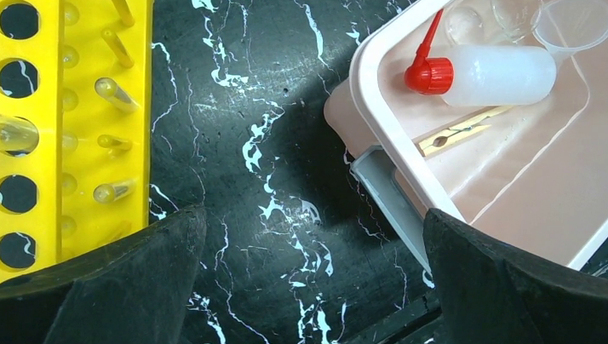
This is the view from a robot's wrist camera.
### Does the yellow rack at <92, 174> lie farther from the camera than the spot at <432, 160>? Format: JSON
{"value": false}

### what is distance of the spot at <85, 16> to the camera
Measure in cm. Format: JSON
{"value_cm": 28.0}

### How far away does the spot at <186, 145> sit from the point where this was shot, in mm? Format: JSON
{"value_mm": 315}

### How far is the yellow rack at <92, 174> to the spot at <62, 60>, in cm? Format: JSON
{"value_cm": 9.9}

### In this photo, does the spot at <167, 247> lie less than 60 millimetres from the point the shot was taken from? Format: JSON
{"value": false}

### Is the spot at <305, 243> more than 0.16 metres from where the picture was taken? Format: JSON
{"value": true}

